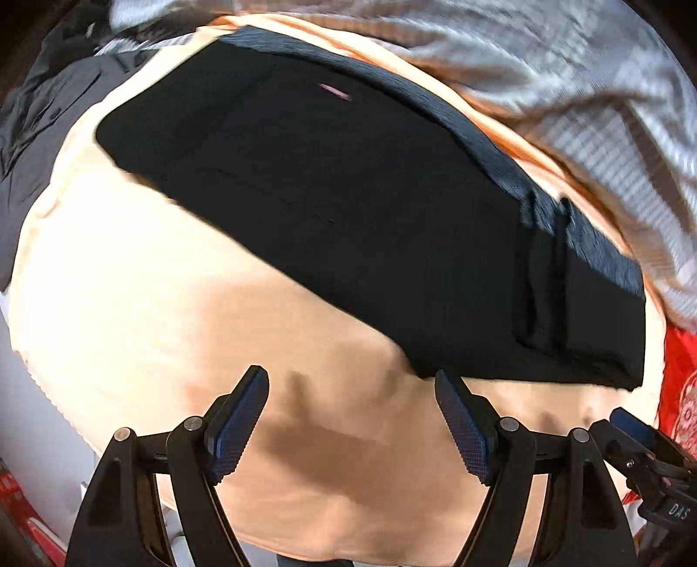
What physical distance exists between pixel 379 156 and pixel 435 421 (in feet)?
0.680

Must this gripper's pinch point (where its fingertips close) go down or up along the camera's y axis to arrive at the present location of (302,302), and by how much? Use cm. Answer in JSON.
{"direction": "up", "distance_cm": 3.1}

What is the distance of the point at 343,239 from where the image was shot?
0.586ft

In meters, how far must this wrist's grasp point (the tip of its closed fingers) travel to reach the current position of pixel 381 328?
0.051

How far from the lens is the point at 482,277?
20.2cm

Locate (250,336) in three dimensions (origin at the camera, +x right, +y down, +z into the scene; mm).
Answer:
(-66, 26, 168)

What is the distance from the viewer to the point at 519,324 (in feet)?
0.649

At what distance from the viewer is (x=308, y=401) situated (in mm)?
162

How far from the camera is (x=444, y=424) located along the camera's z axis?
6.77 inches

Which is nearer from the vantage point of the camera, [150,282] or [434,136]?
[150,282]

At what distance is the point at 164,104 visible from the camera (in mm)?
166

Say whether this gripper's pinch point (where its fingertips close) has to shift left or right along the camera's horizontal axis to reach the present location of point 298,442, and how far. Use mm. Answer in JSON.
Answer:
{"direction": "left", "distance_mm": 33}

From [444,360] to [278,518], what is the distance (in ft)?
0.562

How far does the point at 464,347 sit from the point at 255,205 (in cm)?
18.2

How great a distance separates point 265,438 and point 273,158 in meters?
0.198

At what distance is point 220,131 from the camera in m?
0.171

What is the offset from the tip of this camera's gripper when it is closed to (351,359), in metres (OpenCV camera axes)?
(0.001, 0.006, 0.042)

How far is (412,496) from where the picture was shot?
0.527 feet

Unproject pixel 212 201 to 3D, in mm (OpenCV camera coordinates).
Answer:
(-97, -68, 163)

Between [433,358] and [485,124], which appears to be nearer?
[433,358]

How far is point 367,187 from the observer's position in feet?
0.624

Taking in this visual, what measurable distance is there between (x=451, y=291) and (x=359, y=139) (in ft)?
0.460

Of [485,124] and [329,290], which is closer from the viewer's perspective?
[329,290]

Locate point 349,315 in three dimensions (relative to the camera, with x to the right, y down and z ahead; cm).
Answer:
(-0.1, 1.2, 17.6)

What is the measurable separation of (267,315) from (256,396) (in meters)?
0.084
